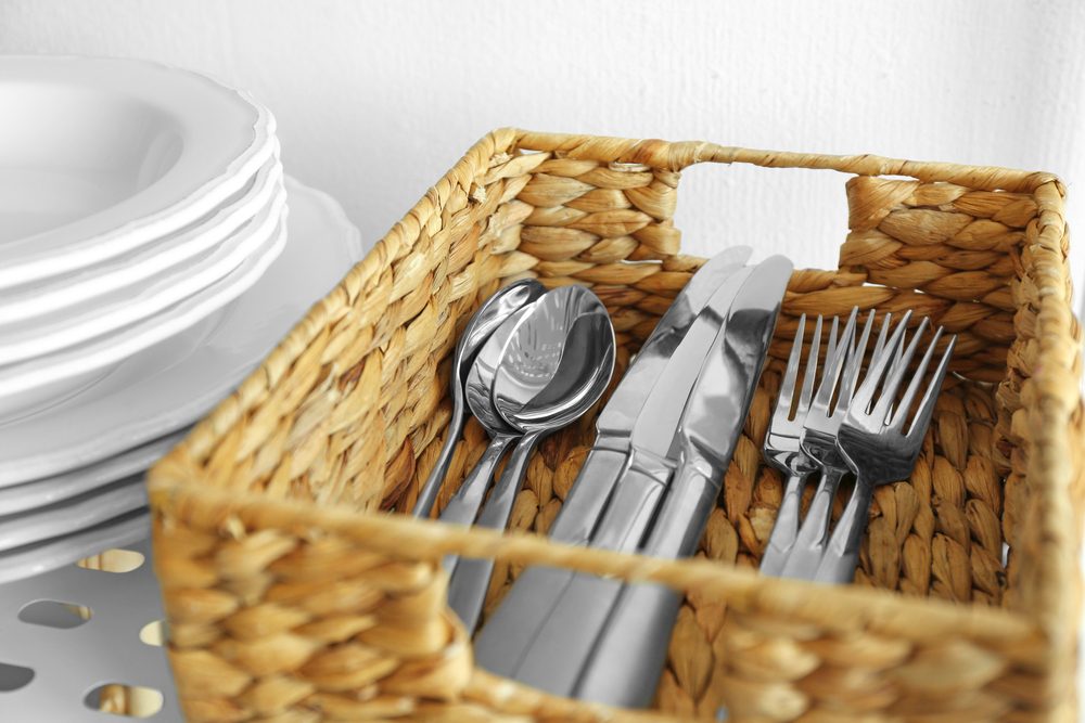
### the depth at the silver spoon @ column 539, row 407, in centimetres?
That's 54.4 cm.

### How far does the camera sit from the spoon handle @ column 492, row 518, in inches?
Somewhere near 19.4 in.

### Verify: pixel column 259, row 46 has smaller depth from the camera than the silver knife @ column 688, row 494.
nope

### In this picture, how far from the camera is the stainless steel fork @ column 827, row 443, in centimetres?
Depth: 51.2 cm.

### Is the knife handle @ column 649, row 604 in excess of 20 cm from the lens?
yep

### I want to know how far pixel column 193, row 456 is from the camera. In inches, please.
I'd estimate 15.7 in.

